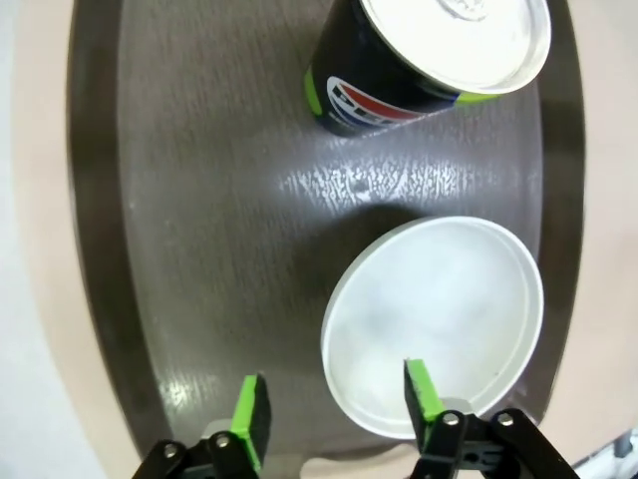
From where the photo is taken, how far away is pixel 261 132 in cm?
17.2

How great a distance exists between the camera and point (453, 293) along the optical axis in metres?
0.186

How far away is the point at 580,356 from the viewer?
0.292m

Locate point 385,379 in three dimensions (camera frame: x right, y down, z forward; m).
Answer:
(0.041, 0.072, 0.186)

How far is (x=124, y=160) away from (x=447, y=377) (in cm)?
21.0

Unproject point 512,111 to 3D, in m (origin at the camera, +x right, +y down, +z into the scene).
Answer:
(0.133, -0.090, 0.201)

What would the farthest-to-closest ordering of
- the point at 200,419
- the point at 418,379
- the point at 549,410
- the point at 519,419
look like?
the point at 549,410 > the point at 200,419 > the point at 418,379 > the point at 519,419

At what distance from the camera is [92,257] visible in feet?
0.549

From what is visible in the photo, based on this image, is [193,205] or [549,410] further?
[549,410]

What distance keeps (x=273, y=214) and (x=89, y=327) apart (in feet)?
0.407

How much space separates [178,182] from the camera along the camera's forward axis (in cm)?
16.8

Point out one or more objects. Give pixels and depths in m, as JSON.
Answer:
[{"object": "white bowl", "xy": [439, 308], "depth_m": 0.188}]

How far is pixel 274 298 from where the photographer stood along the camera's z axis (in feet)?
0.640

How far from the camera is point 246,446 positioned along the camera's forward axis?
104 millimetres

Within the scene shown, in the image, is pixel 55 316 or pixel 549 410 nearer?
pixel 55 316

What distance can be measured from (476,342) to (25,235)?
0.261 metres

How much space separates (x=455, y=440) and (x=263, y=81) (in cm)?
17.1

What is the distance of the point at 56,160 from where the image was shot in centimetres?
15.0
